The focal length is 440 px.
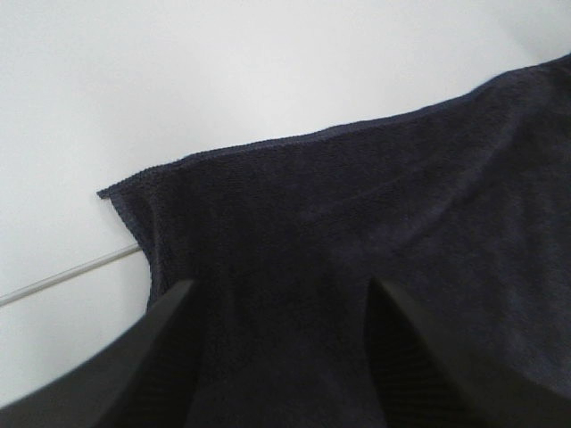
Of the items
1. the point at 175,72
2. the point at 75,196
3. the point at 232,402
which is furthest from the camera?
the point at 175,72

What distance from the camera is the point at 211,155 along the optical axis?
246 millimetres

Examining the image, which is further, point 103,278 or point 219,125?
point 219,125

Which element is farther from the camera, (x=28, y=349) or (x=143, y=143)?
(x=143, y=143)

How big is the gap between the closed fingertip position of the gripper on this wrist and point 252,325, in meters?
0.094

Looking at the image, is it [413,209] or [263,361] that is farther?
[413,209]

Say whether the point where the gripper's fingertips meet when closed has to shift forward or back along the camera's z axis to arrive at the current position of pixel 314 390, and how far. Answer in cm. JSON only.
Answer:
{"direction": "forward", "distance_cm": 7.7}

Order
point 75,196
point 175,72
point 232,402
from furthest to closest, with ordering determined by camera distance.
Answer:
point 175,72 → point 75,196 → point 232,402

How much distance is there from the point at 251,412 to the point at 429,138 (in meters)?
0.182

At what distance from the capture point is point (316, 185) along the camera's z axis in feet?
0.805

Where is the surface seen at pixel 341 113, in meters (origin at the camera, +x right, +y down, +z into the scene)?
(0.035, -0.050, 0.270)

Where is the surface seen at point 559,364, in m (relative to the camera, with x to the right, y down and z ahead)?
(0.134, 0.082, 0.215)

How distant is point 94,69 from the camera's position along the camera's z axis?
26.3 centimetres

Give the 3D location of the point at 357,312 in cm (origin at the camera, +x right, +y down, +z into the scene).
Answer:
(3.6, 5.8, 21.6)

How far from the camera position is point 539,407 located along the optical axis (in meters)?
0.063

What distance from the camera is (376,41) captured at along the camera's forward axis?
0.300 m

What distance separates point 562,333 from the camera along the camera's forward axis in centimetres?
22.2

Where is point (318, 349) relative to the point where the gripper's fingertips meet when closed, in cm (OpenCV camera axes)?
(1.6, 4.1, 8.5)

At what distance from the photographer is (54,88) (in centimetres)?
25.4

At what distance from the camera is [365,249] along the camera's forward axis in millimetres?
231

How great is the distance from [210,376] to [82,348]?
2.29 inches

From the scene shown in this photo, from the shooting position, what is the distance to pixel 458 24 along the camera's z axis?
315 mm

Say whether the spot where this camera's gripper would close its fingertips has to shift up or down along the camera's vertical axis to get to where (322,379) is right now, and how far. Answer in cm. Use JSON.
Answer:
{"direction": "down", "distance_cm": 5.2}

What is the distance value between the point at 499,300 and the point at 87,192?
0.219m

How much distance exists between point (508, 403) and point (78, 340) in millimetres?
187

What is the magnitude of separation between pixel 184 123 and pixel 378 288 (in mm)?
177

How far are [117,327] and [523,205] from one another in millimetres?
225
